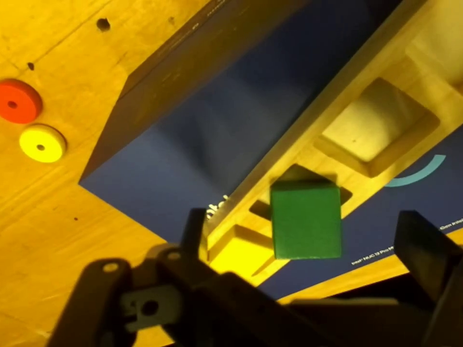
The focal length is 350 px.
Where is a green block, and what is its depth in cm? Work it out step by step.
Pixel: (306, 223)
Opposite edges: (305, 181), (307, 258)
Size in the image = √((307 − 305)² + (258 − 181)²) = 77 px
Physical size ≈ 3.6 cm
Depth = focal length × physical size ÷ size in the image = 350 × 3.6 ÷ 77 = 16.4 cm
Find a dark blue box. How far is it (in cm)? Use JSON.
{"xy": [211, 120], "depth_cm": 16.1}
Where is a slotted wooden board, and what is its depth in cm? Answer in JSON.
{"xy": [437, 91], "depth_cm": 13.3}
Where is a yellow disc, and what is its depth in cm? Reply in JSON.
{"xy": [42, 142], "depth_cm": 31.2}
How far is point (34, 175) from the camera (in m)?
0.349
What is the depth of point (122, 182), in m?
0.188
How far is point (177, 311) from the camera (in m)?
0.116
